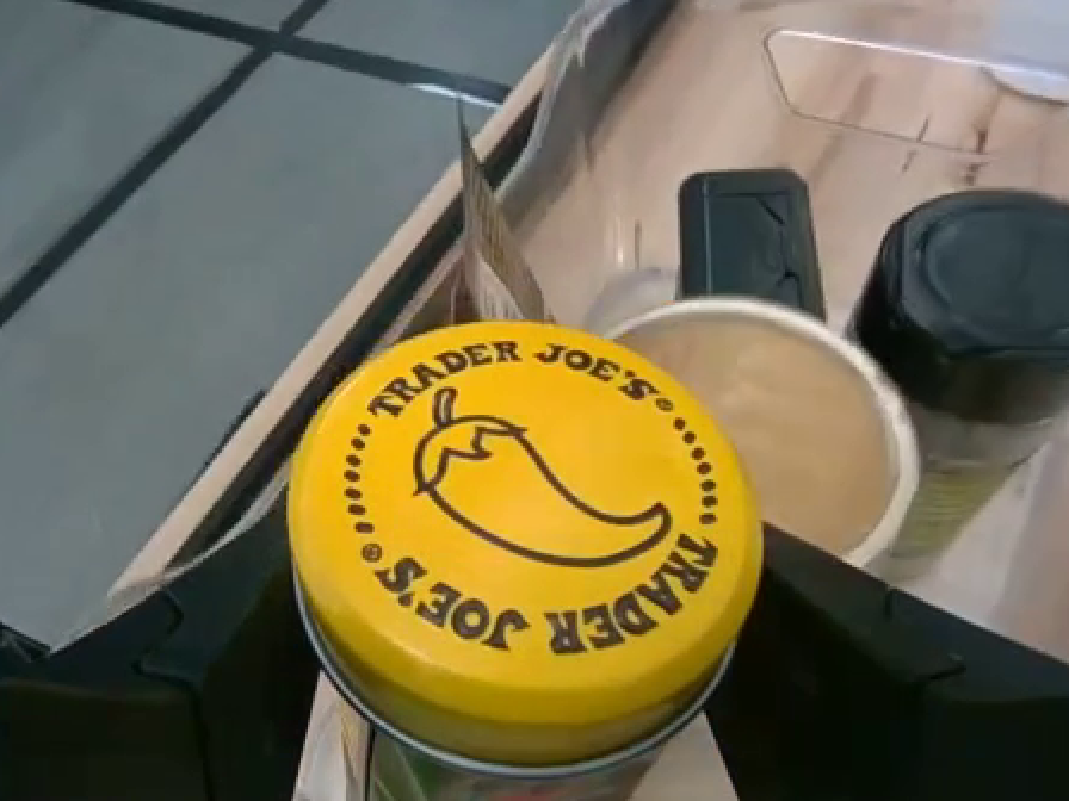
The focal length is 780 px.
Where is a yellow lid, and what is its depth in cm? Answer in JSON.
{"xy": [523, 525], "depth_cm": 7.2}
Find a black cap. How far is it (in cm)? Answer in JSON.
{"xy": [1008, 299], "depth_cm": 13.9}
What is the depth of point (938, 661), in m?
0.061
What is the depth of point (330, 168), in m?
1.718
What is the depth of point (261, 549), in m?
0.084
